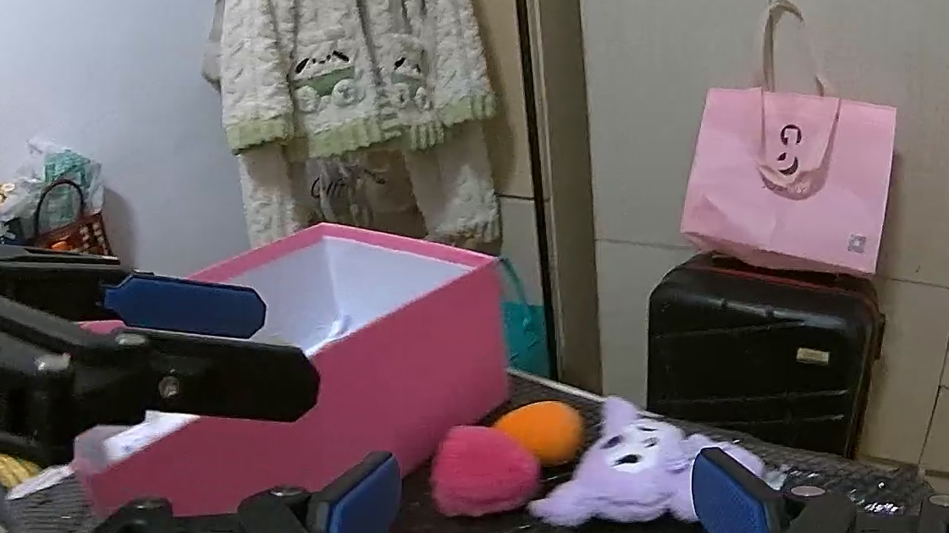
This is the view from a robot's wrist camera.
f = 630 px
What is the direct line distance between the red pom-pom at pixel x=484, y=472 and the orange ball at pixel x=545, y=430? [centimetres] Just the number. 4.9
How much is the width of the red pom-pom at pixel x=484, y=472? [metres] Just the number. 0.061
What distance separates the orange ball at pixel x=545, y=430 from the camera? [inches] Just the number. 14.5
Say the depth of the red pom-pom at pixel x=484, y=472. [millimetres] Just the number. 339
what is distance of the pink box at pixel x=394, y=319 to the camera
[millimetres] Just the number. 346
